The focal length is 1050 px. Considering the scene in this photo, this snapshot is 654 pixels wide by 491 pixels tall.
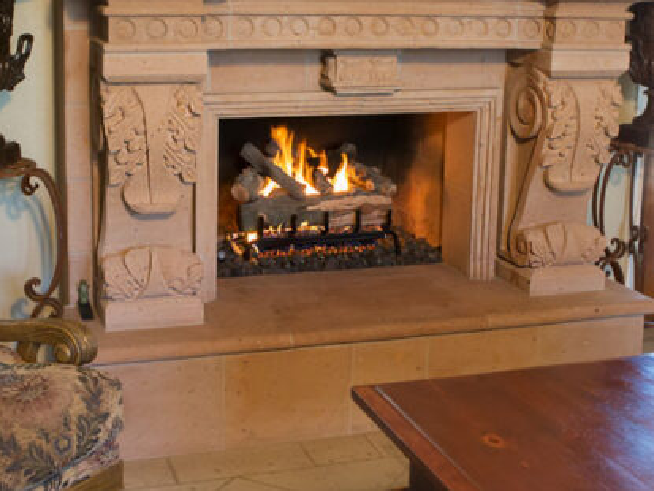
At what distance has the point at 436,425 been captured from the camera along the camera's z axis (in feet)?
6.11

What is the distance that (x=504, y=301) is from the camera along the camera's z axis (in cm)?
336

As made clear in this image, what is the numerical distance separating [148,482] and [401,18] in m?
1.53

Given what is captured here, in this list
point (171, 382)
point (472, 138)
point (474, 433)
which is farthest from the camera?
point (472, 138)

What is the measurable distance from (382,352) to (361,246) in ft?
2.14

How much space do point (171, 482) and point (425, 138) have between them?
1626 millimetres

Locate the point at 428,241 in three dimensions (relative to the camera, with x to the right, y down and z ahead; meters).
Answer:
(0.37, -0.02, 3.84)

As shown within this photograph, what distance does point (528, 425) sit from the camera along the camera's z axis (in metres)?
1.86

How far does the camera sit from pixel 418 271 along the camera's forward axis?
3.64 meters

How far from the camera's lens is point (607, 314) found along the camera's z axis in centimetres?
342

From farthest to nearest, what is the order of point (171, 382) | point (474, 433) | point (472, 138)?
point (472, 138) → point (171, 382) → point (474, 433)

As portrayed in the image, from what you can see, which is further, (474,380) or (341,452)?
(341,452)

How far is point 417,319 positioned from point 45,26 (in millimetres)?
1433

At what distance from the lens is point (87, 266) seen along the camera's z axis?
319cm

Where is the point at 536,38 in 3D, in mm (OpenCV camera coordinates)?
(661, -655, 3324)

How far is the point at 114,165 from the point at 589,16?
1.55 m

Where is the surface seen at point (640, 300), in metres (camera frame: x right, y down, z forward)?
(1.04, 0.18, 3.52)

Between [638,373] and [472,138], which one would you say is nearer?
[638,373]

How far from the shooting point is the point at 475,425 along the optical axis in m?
1.87

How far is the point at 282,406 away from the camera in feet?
10.1

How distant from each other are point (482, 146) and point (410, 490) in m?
1.82

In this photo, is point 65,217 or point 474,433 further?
point 65,217

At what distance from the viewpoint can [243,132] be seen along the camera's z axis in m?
3.65
